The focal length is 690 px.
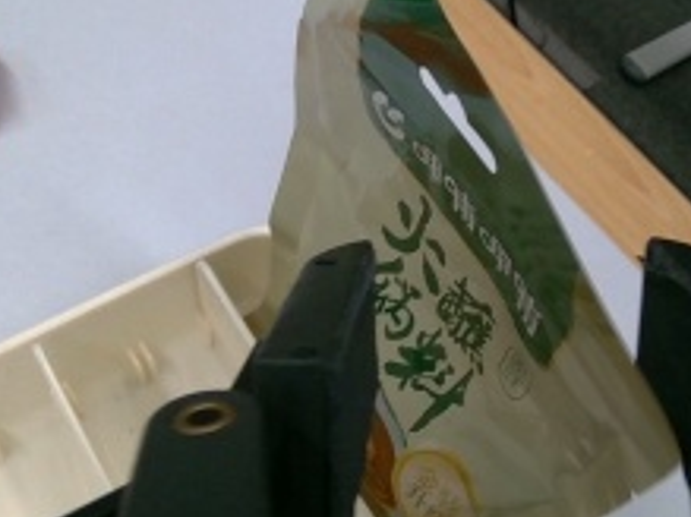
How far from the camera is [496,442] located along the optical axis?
0.530 ft

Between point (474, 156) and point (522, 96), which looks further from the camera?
point (522, 96)

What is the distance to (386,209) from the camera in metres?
0.169

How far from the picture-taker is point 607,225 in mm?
334

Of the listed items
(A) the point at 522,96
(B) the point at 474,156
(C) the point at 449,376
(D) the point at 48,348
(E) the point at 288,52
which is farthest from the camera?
(A) the point at 522,96

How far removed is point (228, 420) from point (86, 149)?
25.0cm

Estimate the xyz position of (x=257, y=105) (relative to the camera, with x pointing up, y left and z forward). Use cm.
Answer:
(6.9, 3.9, 31.7)

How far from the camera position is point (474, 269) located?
0.141 m

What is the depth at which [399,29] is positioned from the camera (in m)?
0.128

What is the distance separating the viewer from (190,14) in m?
0.335

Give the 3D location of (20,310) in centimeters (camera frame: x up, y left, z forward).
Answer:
(-1.8, 11.2, 26.0)

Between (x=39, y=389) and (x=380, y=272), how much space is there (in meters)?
0.113

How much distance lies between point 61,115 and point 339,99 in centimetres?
18.0

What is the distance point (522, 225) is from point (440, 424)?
0.244ft

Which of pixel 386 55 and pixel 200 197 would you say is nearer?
pixel 386 55

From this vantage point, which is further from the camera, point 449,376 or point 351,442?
point 449,376

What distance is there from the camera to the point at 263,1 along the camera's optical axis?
0.347m

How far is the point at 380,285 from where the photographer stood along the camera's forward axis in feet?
0.613

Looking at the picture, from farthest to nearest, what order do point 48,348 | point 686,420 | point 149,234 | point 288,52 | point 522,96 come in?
1. point 522,96
2. point 288,52
3. point 149,234
4. point 48,348
5. point 686,420

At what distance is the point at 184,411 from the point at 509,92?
32.8cm

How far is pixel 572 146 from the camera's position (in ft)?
1.165

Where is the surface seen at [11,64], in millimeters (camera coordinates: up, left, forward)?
(81, 137, 307)

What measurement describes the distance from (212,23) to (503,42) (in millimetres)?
158
